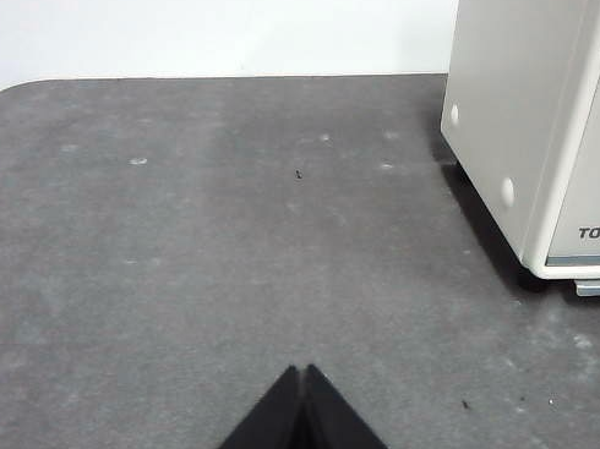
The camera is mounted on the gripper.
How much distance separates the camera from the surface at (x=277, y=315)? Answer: 0.324 metres
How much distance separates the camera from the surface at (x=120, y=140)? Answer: 0.559 metres
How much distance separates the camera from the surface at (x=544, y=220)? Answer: 0.291 metres
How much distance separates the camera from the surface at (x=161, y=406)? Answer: 0.267 metres
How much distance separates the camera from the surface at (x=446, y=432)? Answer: 0.251 metres
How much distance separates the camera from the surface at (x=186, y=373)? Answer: 0.285 metres
